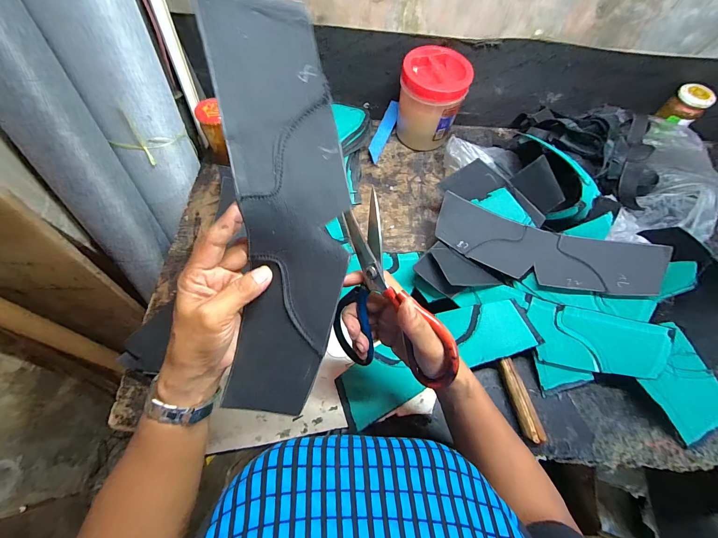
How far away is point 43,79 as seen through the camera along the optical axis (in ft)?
1.285

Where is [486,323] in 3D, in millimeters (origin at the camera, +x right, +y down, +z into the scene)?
(184, 78, 441)

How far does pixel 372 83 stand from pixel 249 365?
62.5cm

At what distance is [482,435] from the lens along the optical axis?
30.2cm

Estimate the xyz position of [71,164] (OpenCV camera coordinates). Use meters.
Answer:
(-0.421, -0.153, 0.449)

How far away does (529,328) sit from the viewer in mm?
444

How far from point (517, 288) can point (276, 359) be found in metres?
0.382

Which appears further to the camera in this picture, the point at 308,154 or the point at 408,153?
the point at 408,153

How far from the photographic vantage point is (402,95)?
1.885 ft

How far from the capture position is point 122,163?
0.522 m

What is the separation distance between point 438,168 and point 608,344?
409 millimetres

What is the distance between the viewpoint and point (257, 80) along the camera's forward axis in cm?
22.1

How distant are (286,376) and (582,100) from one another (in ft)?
2.586

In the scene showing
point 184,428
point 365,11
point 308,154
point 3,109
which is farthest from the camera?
point 365,11

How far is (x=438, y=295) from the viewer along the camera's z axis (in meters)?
0.452

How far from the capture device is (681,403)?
1.356 feet

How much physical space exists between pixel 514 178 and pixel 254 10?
41.1 cm

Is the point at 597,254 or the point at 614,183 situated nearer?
the point at 597,254

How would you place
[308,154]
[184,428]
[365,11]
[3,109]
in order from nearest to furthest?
[308,154], [184,428], [3,109], [365,11]

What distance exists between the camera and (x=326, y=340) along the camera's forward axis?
0.252 meters

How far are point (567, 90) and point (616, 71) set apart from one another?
78mm

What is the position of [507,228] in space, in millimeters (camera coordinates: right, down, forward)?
(233, -63, 480)

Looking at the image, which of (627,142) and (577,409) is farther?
(627,142)
